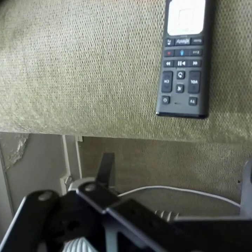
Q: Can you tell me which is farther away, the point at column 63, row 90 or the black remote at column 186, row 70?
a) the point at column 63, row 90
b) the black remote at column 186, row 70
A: a)
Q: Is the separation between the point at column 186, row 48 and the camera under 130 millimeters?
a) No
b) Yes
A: a)
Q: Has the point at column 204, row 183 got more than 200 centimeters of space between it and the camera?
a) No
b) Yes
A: a)
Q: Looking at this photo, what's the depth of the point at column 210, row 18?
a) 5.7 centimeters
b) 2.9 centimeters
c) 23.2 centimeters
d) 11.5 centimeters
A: c)
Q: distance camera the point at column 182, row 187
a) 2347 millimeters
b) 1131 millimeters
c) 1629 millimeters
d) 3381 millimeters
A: b)
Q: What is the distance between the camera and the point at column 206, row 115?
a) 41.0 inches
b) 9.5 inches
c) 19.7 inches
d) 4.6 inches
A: b)
